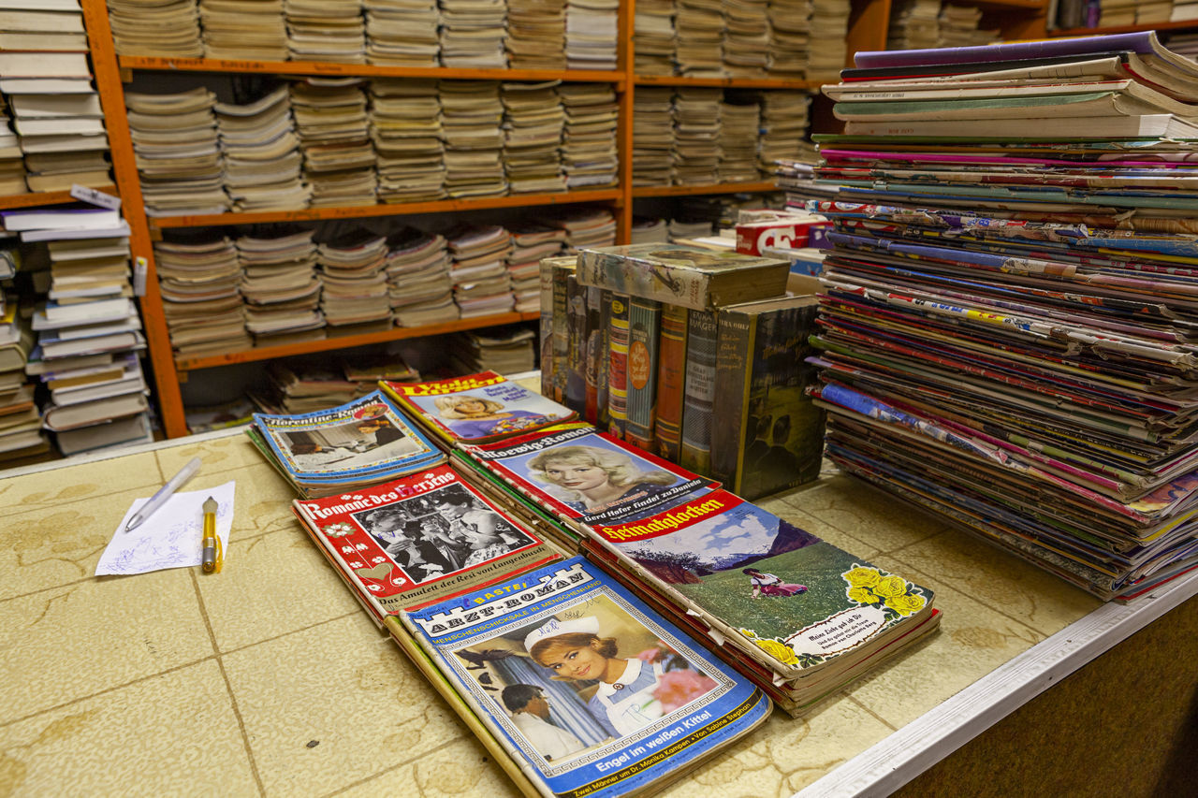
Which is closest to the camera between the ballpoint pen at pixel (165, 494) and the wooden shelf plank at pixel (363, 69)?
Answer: the ballpoint pen
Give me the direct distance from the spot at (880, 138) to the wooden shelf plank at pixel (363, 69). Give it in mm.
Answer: 1277 millimetres
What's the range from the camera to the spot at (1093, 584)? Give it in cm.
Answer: 77.0 centimetres
